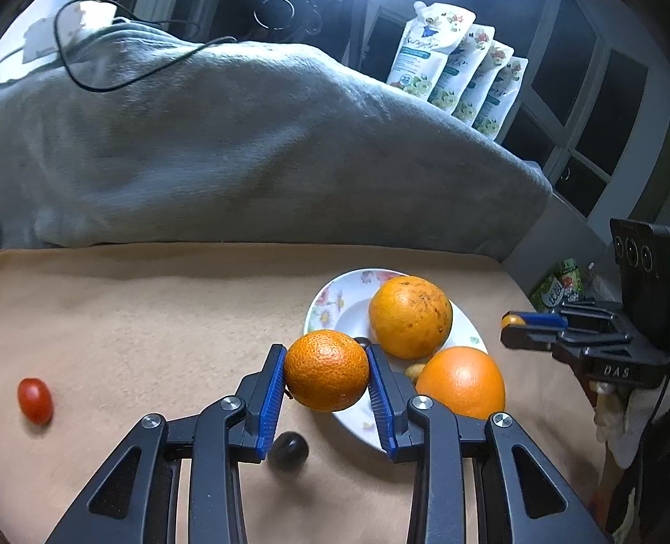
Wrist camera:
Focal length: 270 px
Which sits closer to the camera, point [310, 499] or point [420, 370], in this frame?
point [310, 499]

What is the depth value of point [148, 115]? No need to be exact. Don't use digits.
five inches

How far away from the viewer does point [375, 103] sit? No need to be exact. Don't use digits.
eight inches

